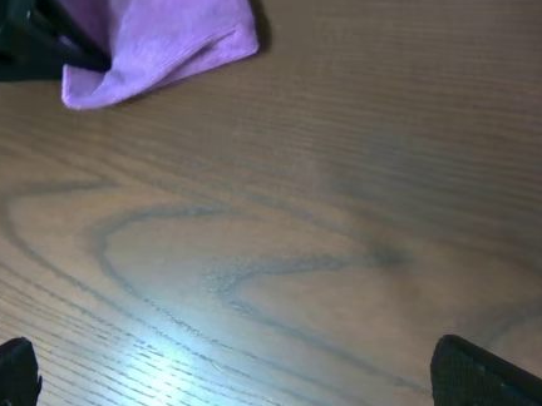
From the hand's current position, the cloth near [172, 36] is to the left.
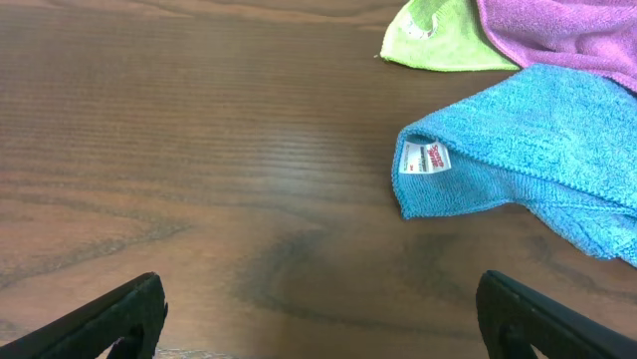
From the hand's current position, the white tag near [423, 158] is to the right.
